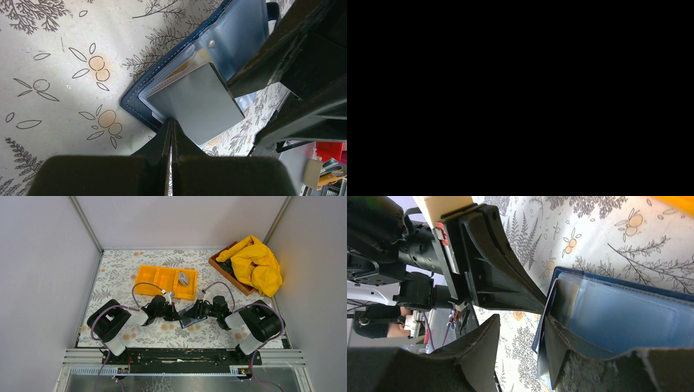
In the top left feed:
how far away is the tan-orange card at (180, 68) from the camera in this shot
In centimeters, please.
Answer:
About 12.0 cm.
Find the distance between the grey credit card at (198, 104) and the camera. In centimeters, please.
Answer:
The camera is 13.4 cm from the grey credit card at (198, 104).
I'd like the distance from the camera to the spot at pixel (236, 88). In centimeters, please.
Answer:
Approximately 13.4 cm.
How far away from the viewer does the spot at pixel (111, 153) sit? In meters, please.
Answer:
The spot at pixel (111, 153) sits about 0.124 m away.
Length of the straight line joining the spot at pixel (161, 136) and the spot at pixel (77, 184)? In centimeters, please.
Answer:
It comes to 7.3 cm.
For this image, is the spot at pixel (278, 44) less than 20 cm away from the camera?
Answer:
Yes.
